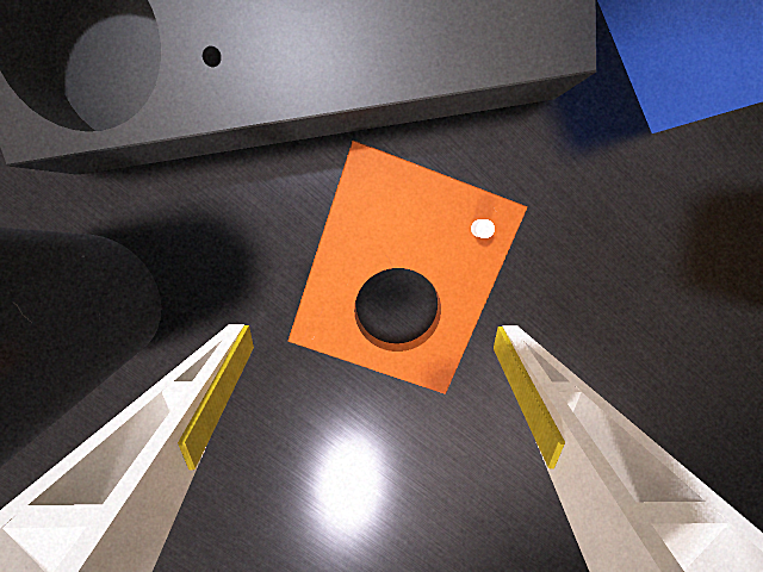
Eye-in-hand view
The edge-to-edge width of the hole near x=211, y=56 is 0.6 centimeters.
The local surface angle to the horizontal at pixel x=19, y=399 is 83°.
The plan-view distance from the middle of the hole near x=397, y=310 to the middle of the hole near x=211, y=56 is 11.0 centimeters.
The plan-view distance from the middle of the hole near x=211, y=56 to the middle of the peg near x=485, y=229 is 11.0 centimeters.
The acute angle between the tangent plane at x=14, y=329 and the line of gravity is 8°.
